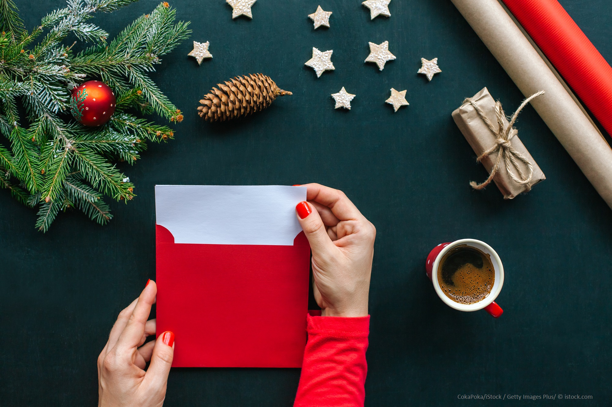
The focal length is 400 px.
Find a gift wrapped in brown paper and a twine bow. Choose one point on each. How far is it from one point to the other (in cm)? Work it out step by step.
Gift wrapped in brown paper: at (498, 143), depth ≈ 42.2 cm
Twine bow: at (505, 144), depth ≈ 41.8 cm
Gap across the image ≈ 0.5 cm
Depth gap = 42.2 - 41.8 = 0.4 cm
Distance = √(gap across the image² + depth gap²) = √(0.5² + 0.4²) = 0.6 cm
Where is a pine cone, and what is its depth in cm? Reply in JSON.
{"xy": [239, 98], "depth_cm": 41.6}
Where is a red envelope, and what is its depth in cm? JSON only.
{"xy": [232, 301], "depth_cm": 43.6}
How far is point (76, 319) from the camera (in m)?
0.448
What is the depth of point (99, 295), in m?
0.449
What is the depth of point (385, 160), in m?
0.459
